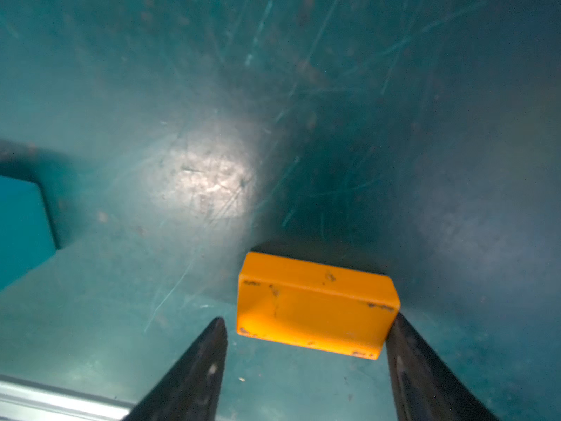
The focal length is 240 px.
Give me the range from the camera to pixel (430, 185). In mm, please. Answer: Approximately 77 mm.
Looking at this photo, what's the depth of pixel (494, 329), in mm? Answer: Roughly 99 mm.
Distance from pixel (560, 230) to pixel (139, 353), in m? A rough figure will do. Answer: Somewhere around 0.20 m.
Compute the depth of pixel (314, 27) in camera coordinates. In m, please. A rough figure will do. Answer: Roughly 0.06 m from the viewpoint.
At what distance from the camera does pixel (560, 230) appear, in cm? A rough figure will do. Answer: Close to 8 cm.
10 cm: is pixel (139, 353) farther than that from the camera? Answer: yes
